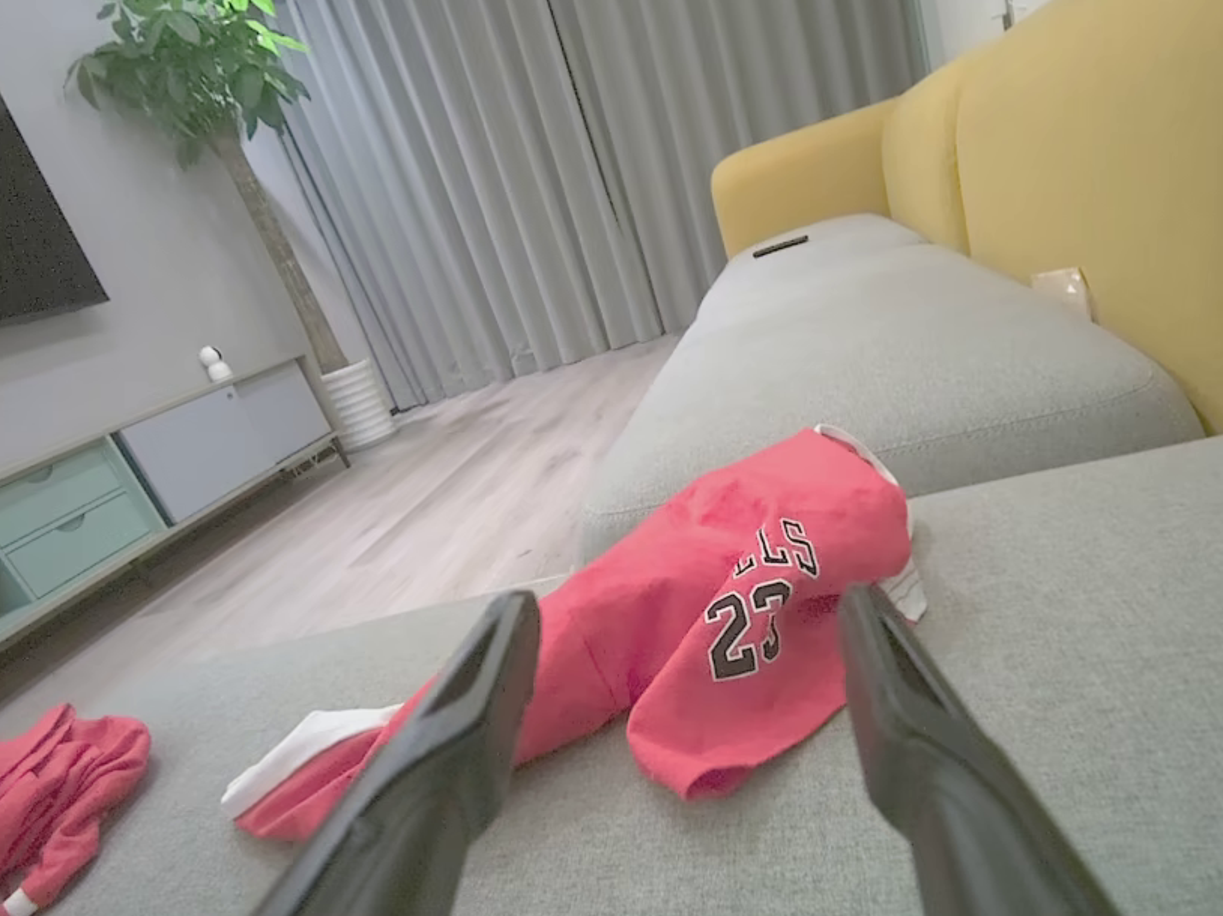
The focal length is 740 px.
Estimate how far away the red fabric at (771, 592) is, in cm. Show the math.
True span ≈ 15.9 cm
Endpoints: (584, 736), (901, 493)
Span in pixels = sqrt((901 - 584)^2 + (736 - 493)^2) = 399 px
Depth = focal length * true span / span in pixels = 740 * 15.9 / 399 = 29.5 cm
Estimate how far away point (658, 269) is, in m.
3.685
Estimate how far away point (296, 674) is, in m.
0.471
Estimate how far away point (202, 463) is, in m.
2.414
